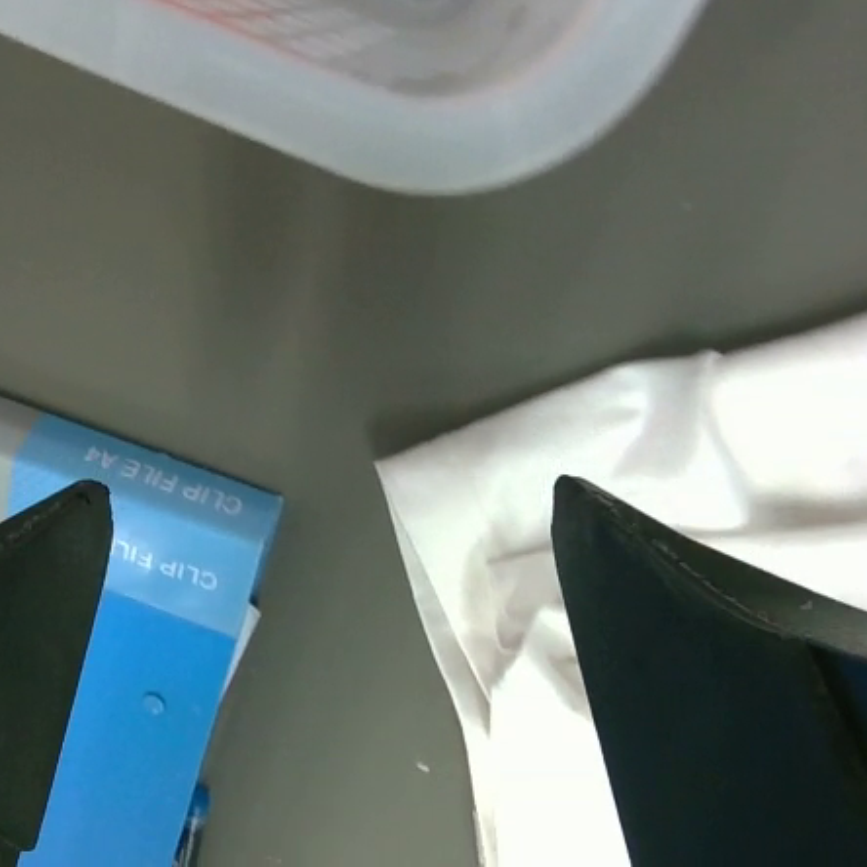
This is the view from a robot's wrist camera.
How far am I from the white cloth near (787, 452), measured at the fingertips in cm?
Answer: Close to 14 centimetres.
